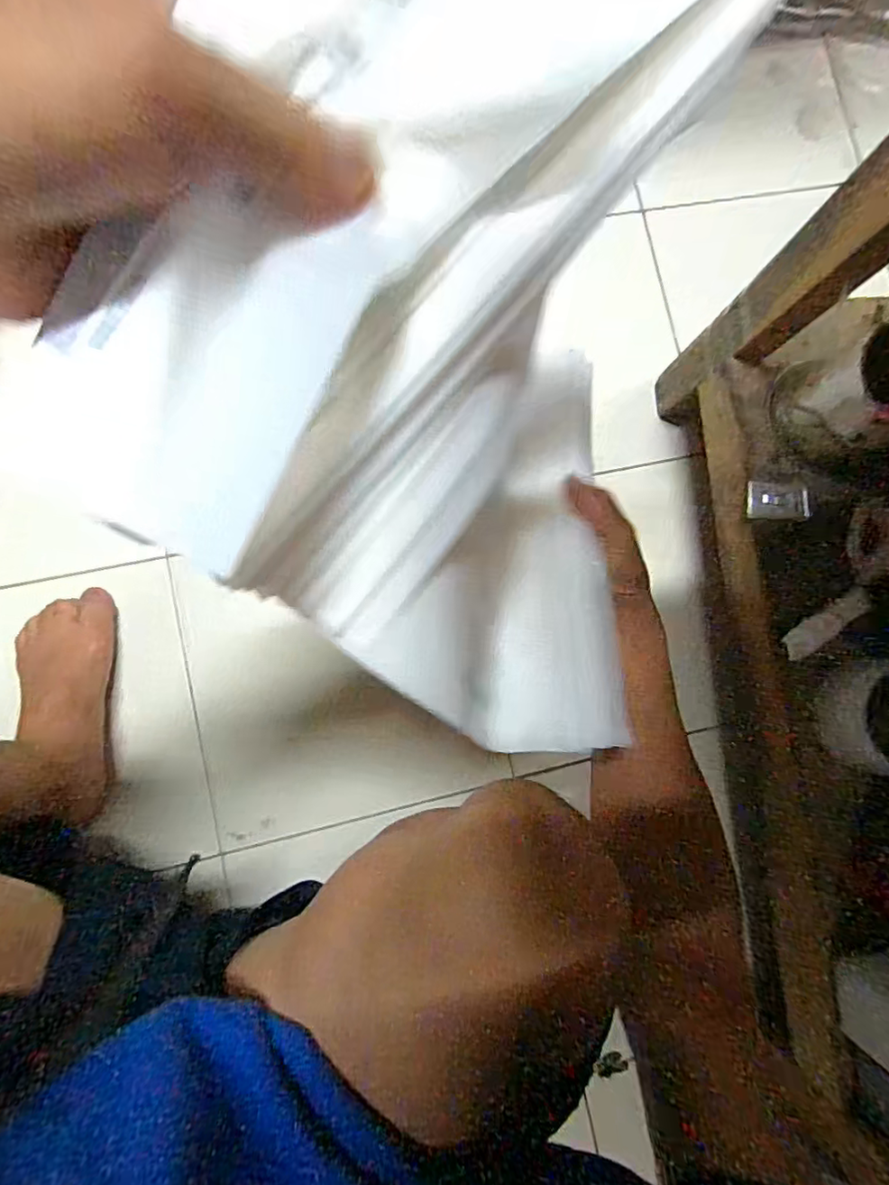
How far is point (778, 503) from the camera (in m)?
0.486
